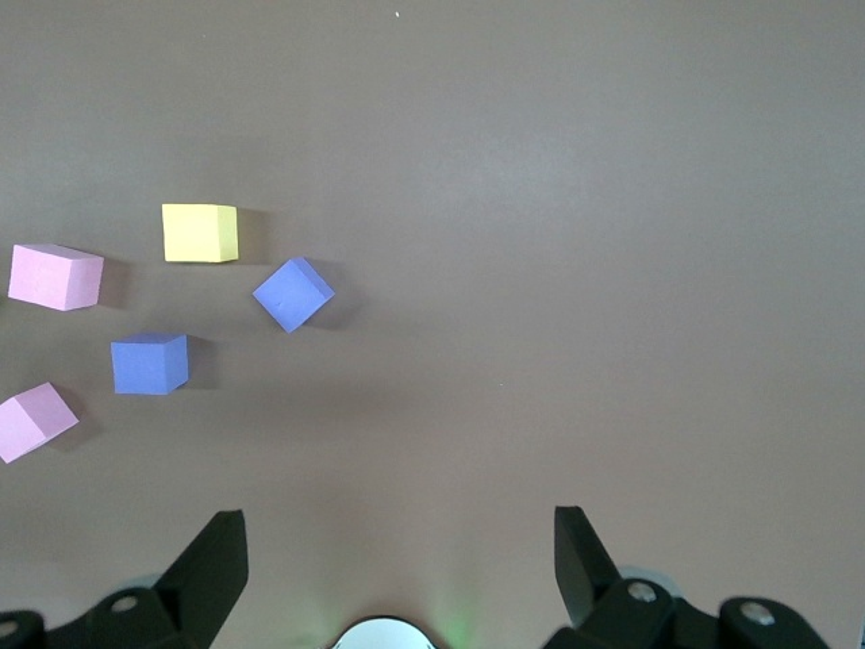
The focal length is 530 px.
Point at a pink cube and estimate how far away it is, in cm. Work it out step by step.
Location: (58, 277)
Endpoints: (50, 307), (59, 247)
Size in pixels = √((59 − 50)² + (307 − 247)²) = 61 px
Actual size ≈ 7.0 cm
Depth = focal length × actual size / size in pixels = 530 × 7.0 / 61 = 60.8 cm
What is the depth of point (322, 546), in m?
0.703
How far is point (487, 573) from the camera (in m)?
0.713
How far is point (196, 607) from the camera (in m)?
0.118
